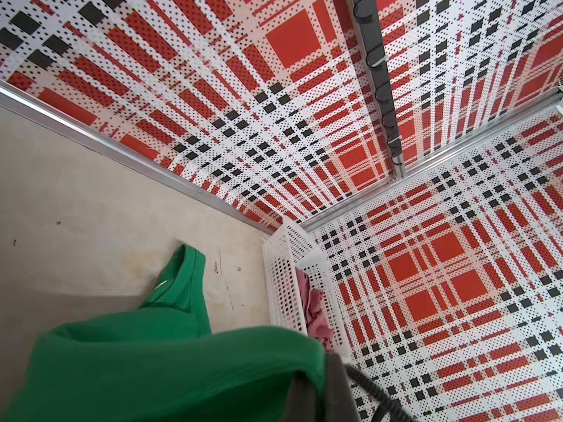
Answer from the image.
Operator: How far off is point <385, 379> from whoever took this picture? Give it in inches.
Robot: ~28 in
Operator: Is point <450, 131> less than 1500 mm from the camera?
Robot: Yes
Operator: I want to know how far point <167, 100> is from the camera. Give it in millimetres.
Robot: ~498 mm
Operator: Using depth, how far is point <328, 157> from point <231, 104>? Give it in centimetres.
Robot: ~30 cm
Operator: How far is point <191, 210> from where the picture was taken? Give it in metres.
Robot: ~0.59 m
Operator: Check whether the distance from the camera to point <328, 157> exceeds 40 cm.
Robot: Yes
